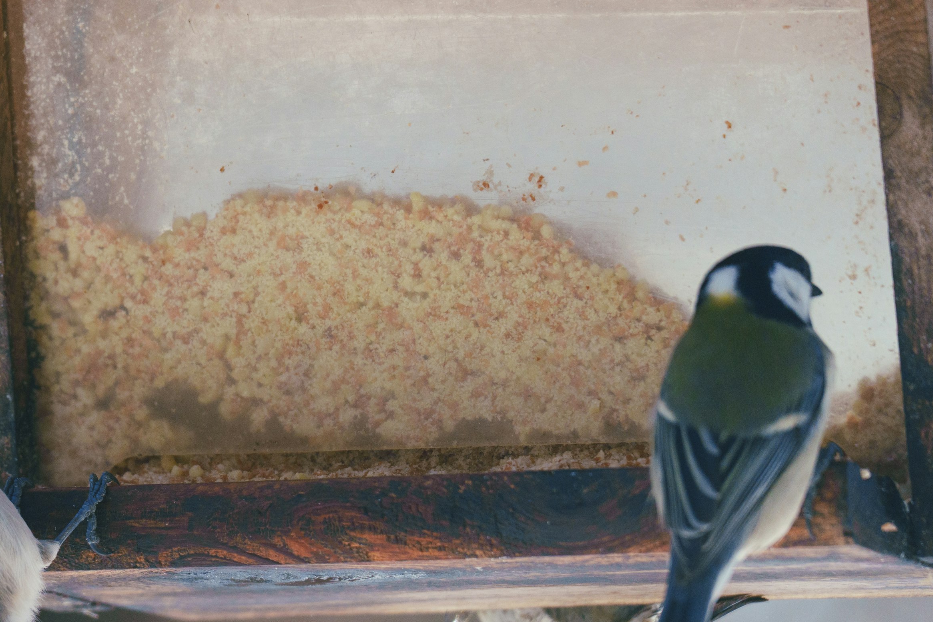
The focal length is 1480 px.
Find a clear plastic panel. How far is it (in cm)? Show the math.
Location: (434, 204)
Edges: (28, 247), (877, 161)
Apparent size = sqrt((877 - 28)^2 + (247 - 161)^2) = 853 px
Actual size: about 25.1 cm
Distance from the camera = focal length * actual size / apparent size = 1480 * 25.1 / 853 = 43.5 cm
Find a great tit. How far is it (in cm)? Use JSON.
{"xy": [726, 457], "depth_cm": 36.3}
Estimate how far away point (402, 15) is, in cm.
44.1
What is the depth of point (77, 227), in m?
0.450
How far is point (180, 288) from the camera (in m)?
0.445
